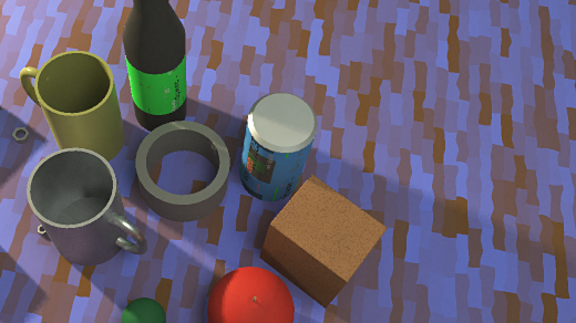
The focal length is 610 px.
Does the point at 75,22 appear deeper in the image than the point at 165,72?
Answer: Yes
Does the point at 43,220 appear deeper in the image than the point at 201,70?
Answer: No
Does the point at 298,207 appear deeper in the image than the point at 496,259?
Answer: No
